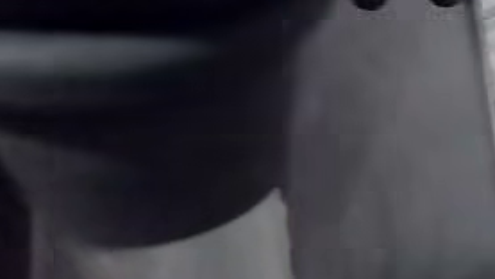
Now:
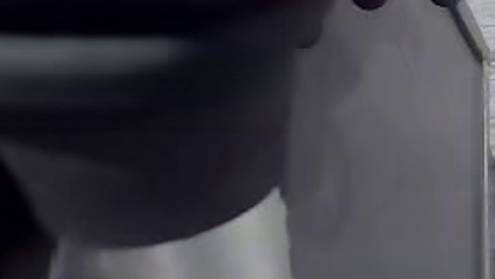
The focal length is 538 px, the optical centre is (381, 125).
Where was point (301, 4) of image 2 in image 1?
on the gripper
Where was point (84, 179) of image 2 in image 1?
on the gripper
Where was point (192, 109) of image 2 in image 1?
on the gripper
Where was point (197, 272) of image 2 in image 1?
on the gripper
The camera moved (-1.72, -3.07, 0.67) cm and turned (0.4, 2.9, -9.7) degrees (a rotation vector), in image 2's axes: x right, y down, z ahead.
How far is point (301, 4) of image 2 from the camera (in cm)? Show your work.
Match in image 1: it moves with the camera, so can't triangulate
Depth ≈ 6.6 cm
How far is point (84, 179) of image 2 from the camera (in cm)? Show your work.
Match in image 1: it moves with the camera, so can't triangulate
Depth ≈ 6.3 cm
